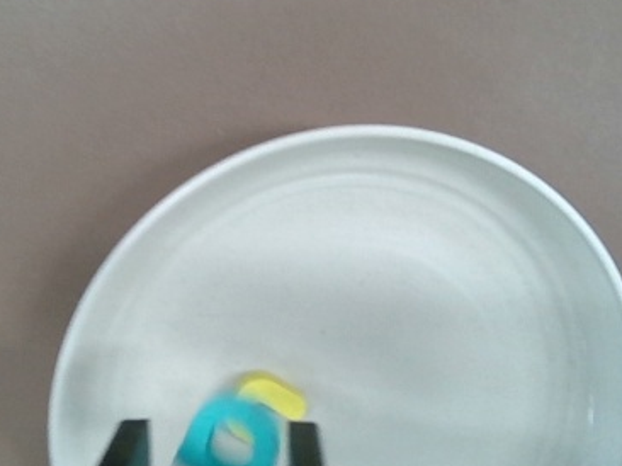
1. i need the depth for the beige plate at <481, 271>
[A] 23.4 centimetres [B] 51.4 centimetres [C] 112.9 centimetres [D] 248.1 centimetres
[A]
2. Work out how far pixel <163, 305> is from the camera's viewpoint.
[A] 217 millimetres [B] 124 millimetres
[A]
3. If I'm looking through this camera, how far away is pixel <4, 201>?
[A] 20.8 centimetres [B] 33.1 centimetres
[A]
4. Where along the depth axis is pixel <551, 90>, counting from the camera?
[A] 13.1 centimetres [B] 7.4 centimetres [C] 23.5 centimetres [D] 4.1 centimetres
[C]
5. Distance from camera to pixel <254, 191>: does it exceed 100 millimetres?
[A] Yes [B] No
[A]
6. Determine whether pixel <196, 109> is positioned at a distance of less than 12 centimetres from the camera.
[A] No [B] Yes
[A]
